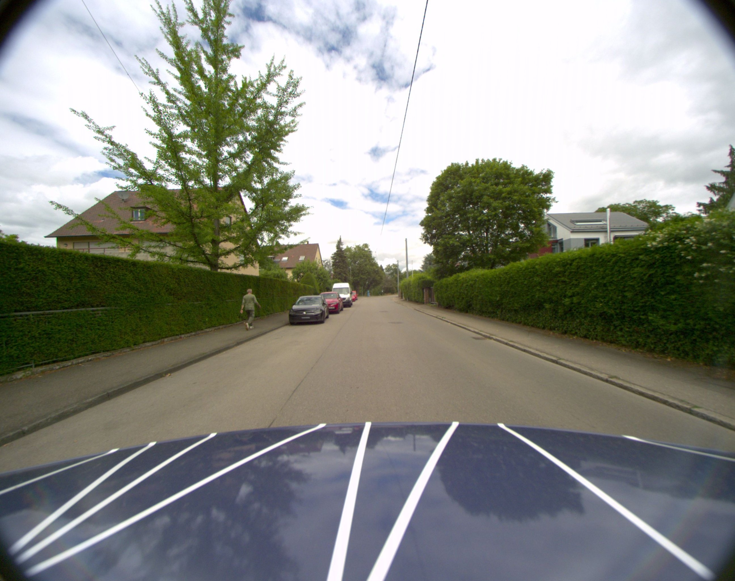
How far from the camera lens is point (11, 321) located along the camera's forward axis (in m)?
4.53

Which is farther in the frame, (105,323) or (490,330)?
(490,330)

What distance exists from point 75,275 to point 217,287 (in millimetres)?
4980

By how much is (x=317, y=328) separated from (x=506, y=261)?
16026 mm

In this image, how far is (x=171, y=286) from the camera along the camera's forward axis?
7967mm

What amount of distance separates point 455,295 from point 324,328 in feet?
29.3

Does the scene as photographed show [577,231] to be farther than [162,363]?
Yes

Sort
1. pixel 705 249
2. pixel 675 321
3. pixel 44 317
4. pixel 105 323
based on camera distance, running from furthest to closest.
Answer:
pixel 105 323, pixel 44 317, pixel 675 321, pixel 705 249

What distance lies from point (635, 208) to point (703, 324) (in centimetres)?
7011

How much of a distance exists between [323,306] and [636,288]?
11664 millimetres

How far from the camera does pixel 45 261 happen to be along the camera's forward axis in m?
4.89

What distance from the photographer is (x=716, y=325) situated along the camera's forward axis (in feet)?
13.6

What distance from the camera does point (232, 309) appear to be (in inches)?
458

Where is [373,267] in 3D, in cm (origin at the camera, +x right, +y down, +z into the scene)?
(116, -736, 7296)

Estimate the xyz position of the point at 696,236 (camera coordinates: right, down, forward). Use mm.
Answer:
(5429, -942, 4273)

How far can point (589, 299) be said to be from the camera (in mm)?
6487

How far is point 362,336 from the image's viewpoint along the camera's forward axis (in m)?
9.56

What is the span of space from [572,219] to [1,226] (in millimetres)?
57778

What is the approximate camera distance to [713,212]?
3011 centimetres

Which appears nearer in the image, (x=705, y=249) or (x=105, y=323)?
(x=705, y=249)

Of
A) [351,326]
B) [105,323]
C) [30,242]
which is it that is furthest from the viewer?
[30,242]

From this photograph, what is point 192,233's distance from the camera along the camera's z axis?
987 cm

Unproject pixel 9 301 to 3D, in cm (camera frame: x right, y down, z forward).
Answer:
(-619, 15, 444)
